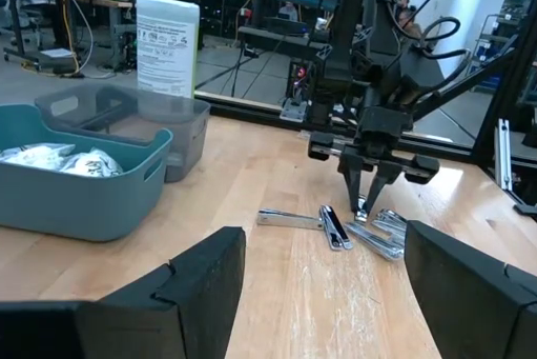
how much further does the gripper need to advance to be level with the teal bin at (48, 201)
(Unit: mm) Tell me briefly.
171 mm.
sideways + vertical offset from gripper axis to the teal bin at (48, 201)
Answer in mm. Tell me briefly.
Go 224 mm to the left and 68 mm down.
